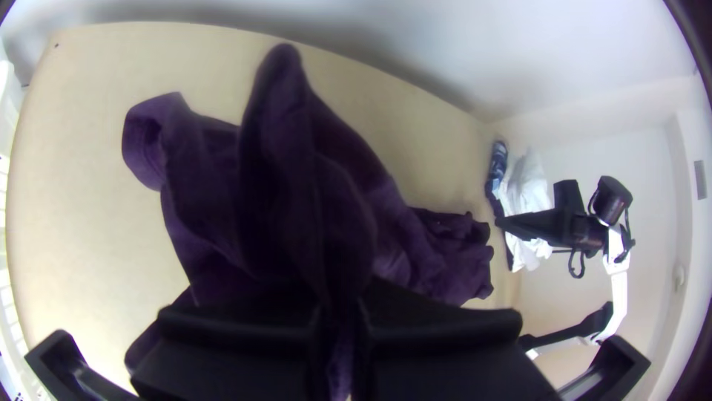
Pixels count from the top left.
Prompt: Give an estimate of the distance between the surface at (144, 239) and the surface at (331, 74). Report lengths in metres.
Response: 0.306m

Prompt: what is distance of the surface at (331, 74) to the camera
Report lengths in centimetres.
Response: 32.6cm

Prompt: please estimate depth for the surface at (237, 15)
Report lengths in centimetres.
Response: 37.2cm

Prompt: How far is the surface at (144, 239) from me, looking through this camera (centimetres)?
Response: 18.2cm

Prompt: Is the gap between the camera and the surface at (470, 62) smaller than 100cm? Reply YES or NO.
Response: YES

